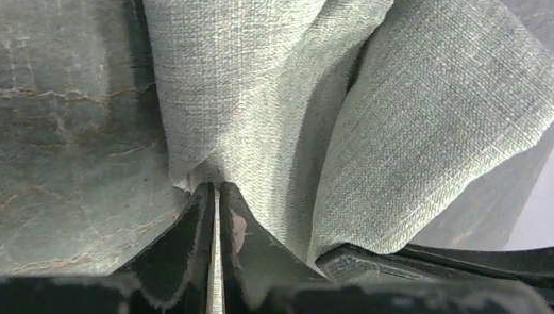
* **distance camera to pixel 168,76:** 12.1 centimeters
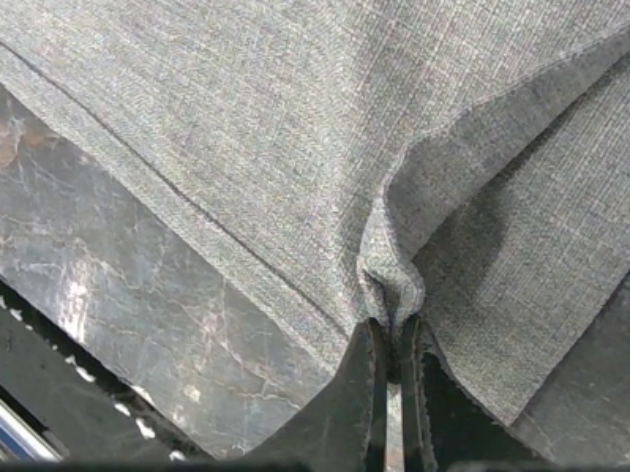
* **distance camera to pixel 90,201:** 23.6 centimeters
